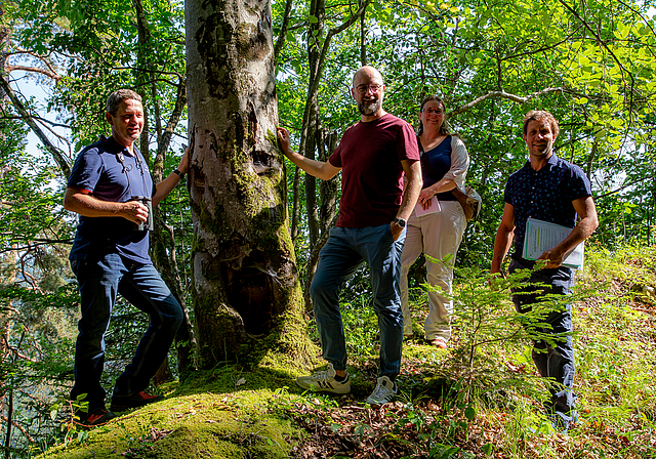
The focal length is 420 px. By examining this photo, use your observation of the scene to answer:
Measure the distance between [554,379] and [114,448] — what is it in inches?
107

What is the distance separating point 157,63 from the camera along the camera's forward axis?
6457 millimetres

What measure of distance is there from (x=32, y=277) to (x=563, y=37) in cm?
1542

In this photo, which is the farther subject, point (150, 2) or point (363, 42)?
point (150, 2)

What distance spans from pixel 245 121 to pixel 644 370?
15.0ft

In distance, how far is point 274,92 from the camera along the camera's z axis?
353 centimetres

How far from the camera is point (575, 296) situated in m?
2.77

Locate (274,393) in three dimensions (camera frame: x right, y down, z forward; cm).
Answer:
(-37, 112, 287)

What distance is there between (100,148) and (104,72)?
4.76 meters

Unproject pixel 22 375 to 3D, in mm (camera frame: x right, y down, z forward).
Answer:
(-5233, 2498, 7203)

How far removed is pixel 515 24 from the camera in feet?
22.2

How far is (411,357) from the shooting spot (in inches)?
154

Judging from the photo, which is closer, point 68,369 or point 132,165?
point 132,165

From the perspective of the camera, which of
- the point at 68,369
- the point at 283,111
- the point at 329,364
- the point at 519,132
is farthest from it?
the point at 283,111

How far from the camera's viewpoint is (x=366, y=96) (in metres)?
3.20

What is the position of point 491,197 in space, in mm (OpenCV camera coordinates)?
(3418, -675, 8805)

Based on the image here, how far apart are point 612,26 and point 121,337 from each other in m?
11.1

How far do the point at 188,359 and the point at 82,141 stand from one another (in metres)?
6.45

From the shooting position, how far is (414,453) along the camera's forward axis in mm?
2484

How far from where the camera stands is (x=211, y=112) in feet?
10.7

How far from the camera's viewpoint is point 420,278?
24.5 ft

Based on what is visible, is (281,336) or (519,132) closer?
(281,336)

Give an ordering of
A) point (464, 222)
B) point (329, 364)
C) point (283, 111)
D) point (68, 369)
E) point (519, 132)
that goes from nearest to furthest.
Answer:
1. point (329, 364)
2. point (464, 222)
3. point (68, 369)
4. point (519, 132)
5. point (283, 111)
